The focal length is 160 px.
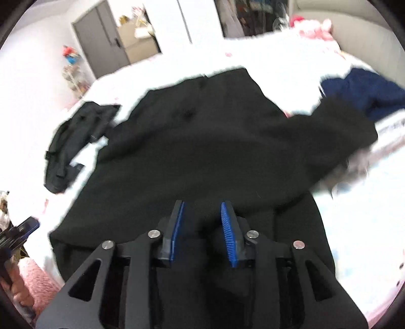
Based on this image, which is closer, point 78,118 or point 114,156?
point 114,156

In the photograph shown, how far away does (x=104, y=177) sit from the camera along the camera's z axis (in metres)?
0.24

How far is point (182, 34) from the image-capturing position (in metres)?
1.37

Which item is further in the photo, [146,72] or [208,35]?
[208,35]

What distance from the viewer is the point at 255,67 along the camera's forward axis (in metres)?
0.47

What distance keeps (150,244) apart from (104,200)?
195mm

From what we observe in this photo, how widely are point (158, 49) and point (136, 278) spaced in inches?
90.04

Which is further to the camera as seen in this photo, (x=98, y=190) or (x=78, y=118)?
(x=78, y=118)

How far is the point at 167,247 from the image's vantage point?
0.222 feet

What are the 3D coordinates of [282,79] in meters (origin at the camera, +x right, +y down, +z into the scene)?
(0.252, -0.269, 0.377)

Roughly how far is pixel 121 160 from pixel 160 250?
0.24 meters

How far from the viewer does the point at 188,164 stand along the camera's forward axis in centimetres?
21.6

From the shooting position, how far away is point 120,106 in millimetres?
505

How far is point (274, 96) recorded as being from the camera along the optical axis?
33.6 cm

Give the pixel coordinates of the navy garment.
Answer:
[367,93]

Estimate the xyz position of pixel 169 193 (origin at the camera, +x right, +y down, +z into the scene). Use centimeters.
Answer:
(-3.9, 3.3, 19.2)

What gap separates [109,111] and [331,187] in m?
0.64

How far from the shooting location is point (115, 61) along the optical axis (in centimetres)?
193.6
